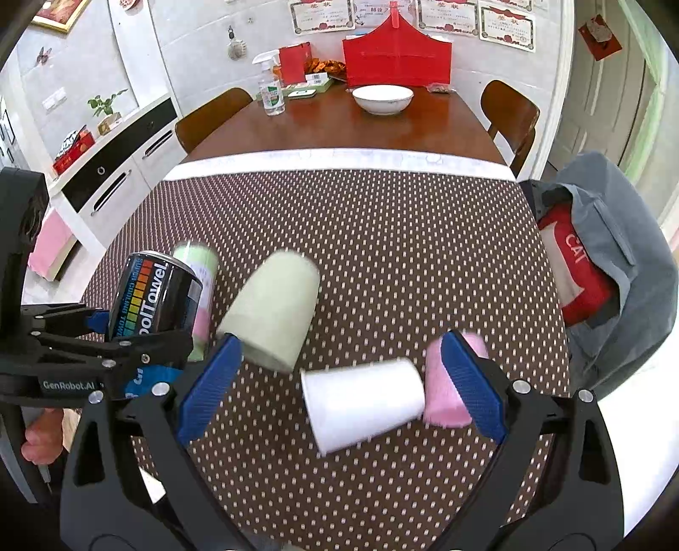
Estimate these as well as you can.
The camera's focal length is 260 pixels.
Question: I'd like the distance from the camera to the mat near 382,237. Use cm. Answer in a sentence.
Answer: Looking through the camera, the mat near 382,237 is about 33.3 centimeters away.

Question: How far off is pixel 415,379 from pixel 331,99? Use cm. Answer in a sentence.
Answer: The estimated distance from pixel 415,379 to pixel 331,99 is 84.7 centimeters.

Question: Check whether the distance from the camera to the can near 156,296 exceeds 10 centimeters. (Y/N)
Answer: Y

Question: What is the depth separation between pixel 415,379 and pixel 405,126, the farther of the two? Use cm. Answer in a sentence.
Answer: Along the optical axis, pixel 405,126 is offset behind pixel 415,379 by 36.8 centimeters.

